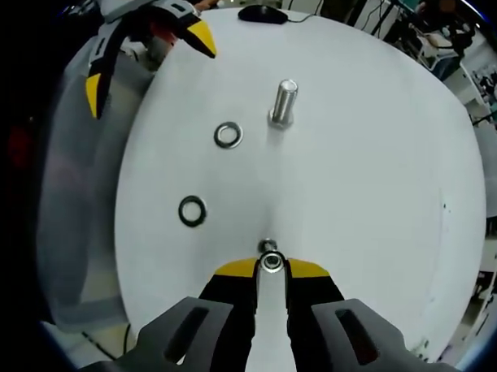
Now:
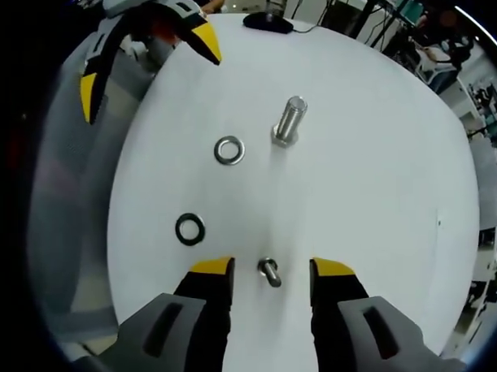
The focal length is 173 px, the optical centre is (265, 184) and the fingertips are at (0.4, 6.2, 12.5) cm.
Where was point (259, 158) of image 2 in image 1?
[256, 141]
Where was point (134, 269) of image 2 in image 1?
[141, 254]
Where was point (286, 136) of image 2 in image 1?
[282, 118]
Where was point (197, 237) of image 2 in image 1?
[199, 219]
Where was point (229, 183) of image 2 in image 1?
[229, 165]
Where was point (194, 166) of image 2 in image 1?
[195, 152]
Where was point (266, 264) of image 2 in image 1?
[266, 244]
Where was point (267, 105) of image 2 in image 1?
[262, 92]
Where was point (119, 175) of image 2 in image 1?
[126, 165]
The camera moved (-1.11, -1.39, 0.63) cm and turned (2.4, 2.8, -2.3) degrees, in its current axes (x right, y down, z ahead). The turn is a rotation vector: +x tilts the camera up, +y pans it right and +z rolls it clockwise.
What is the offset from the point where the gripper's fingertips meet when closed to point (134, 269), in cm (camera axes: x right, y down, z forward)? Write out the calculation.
Same point in image 1: (141, 254)
Lens distortion: too large to triangulate
Depth ≈ 14.9 cm
Right of the camera ≈ -16.2 cm
Down from the camera ≈ 10.5 cm
Offset = (right, down, depth) - fingertips = (-16.2, 10.5, 14.9) - (0.4, 6.2, 12.5) = (-16.6, 4.3, 2.4) cm
Between the fingers? no
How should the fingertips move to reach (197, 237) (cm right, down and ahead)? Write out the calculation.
Same point in image 1: (199, 219)
Lens distortion: too large to triangulate
Depth ≈ 16.7 cm
Right of the camera ≈ -7.1 cm
Down from the camera ≈ 5.6 cm
Offset = (right, down, depth) - fingertips = (-7.1, 5.6, 16.7) - (0.4, 6.2, 12.5) = (-7.5, -0.6, 4.2) cm
Between the fingers? no
